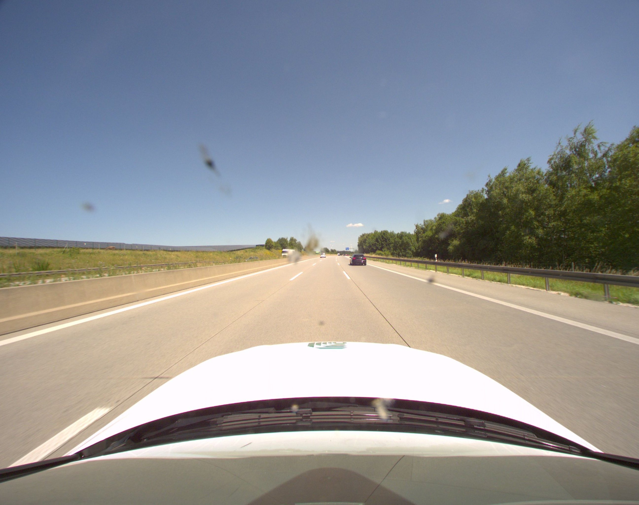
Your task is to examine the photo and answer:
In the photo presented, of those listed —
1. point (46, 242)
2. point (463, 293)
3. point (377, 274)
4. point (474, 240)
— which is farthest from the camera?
point (46, 242)

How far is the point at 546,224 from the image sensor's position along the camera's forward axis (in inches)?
1009

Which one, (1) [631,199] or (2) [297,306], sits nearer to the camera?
(2) [297,306]

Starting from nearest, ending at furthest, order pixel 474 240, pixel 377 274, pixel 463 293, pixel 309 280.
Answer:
pixel 463 293 < pixel 309 280 < pixel 377 274 < pixel 474 240

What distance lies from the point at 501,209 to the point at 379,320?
122ft

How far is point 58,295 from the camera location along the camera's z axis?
231 inches

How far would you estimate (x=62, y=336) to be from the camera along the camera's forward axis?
459 cm

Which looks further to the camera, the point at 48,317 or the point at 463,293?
the point at 463,293

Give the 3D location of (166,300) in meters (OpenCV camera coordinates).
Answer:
(-5.38, 1.65, 8.15)

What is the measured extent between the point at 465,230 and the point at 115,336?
146 feet

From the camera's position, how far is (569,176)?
23.2m

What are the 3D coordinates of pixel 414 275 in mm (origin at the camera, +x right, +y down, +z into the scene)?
(5967, 1577, 15790)

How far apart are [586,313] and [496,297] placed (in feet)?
7.33

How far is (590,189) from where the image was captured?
71.9 feet

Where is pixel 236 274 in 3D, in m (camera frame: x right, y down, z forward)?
(-6.15, 1.60, 16.73)

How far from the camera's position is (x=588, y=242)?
2237 cm

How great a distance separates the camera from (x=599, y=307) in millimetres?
6268

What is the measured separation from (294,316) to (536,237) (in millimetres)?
29579

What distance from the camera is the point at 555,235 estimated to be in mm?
24881

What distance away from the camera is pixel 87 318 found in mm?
5893

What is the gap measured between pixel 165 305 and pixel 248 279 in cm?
736

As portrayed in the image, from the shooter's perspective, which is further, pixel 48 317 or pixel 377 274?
pixel 377 274

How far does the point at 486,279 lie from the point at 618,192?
45.3ft
